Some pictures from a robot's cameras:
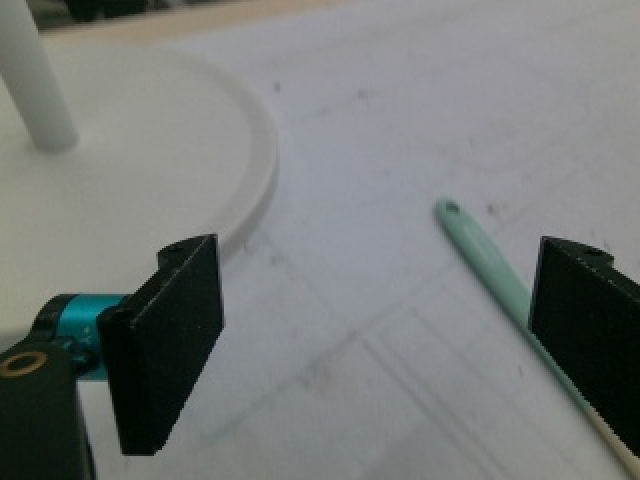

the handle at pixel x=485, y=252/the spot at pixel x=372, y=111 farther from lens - The spot at pixel x=372, y=111.
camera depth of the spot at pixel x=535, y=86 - 32.1cm.
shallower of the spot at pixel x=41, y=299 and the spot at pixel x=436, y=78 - The spot at pixel x=41, y=299.
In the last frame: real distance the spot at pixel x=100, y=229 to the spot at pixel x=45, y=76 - 7.0cm.
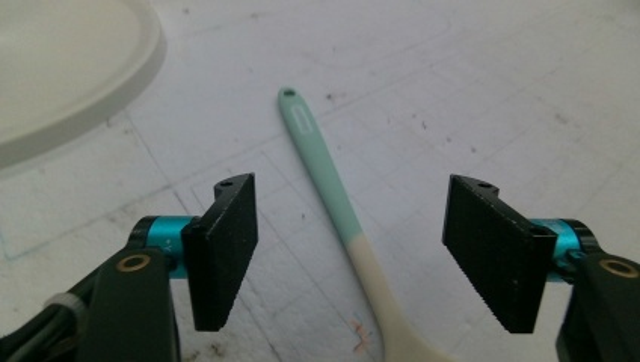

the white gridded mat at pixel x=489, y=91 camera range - 22.0cm.
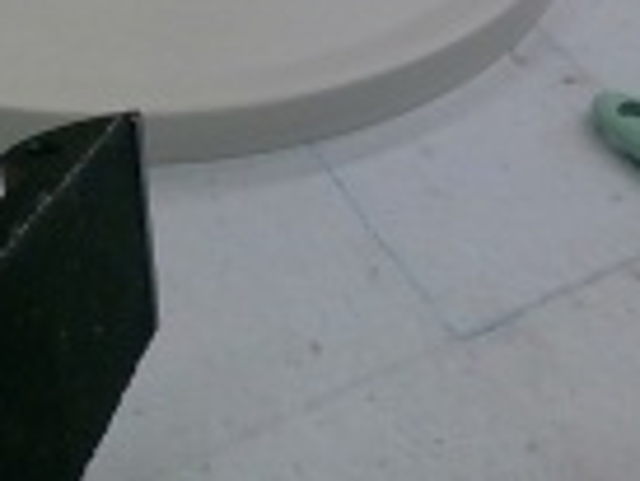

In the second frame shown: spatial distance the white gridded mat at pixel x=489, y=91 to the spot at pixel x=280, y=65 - 14.3cm.
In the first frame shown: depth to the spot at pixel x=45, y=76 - 18.2cm.
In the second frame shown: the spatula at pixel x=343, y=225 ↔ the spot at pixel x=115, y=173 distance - 11.0cm.
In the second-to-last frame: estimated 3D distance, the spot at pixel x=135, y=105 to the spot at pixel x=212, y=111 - 4.3cm.
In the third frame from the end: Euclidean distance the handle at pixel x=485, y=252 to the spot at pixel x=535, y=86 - 19.5cm.
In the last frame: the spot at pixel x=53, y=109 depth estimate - 18.8cm.
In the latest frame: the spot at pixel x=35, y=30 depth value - 20.4cm.
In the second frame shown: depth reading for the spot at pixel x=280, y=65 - 22.1cm.
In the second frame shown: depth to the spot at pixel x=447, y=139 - 18.6cm.
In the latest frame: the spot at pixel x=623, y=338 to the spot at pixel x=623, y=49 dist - 8.2cm.
